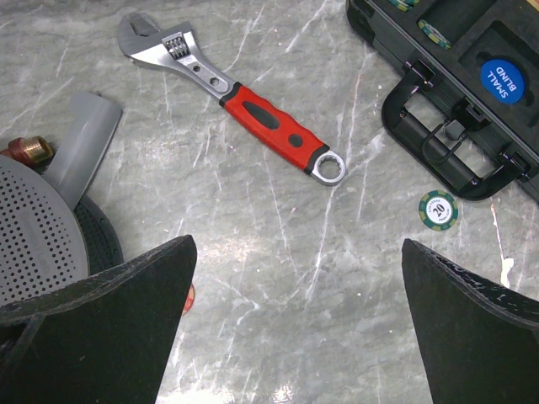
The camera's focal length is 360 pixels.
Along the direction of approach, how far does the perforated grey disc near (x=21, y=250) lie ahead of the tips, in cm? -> 4.8
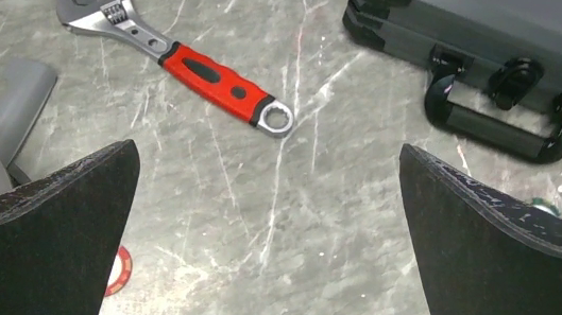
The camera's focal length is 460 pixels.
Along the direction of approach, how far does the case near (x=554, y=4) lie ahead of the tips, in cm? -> 22.9
